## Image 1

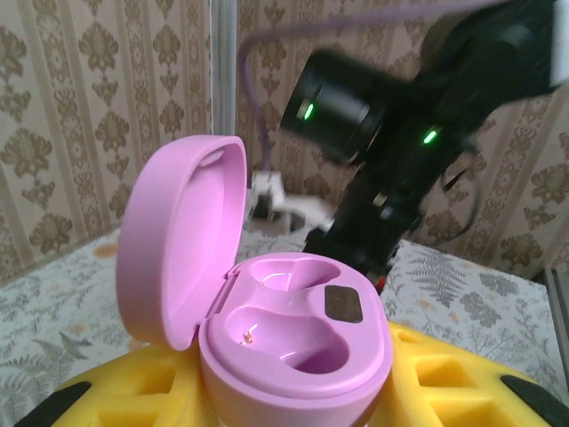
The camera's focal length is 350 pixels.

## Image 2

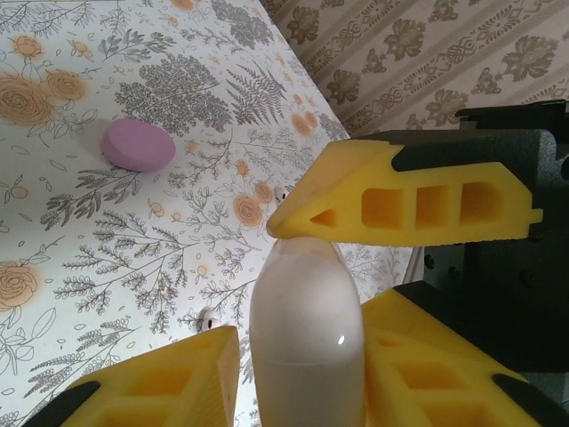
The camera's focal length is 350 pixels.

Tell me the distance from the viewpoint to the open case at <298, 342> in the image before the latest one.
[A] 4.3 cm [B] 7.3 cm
B
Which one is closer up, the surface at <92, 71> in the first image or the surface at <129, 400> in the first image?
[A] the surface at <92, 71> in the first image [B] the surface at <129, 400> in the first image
B
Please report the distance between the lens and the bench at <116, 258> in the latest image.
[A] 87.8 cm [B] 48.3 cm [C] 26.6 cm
C
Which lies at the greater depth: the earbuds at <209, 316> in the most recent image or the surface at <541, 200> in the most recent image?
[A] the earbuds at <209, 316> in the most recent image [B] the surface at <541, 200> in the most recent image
A
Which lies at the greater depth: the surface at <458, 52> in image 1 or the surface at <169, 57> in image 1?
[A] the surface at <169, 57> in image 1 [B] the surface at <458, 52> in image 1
A
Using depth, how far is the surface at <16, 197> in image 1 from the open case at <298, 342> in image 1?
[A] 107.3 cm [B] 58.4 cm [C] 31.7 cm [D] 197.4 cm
B
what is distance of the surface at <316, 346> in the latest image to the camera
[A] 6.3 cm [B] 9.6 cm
A
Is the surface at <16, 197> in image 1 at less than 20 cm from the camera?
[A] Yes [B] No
B
